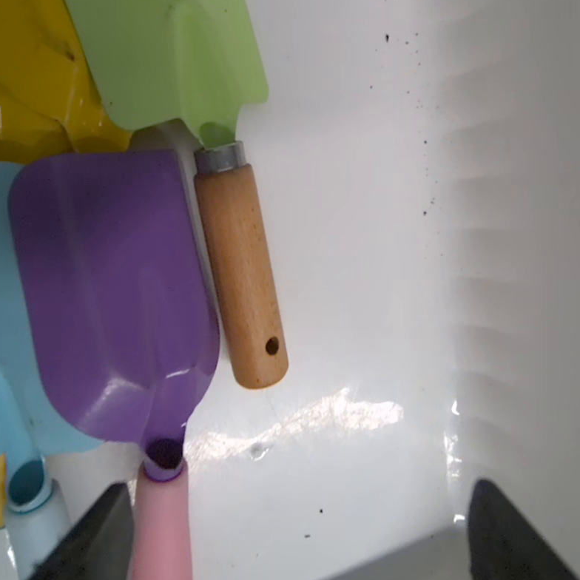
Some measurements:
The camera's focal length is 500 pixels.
From the camera's view, would pushing the purple shovel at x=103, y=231 on its right side make it slide toward the wooden handle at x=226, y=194?

no

If a box is put right beside the wooden handle on its left-hand side in the picture, is it horizontally closer to the purple shovel than the wooden handle is?

yes

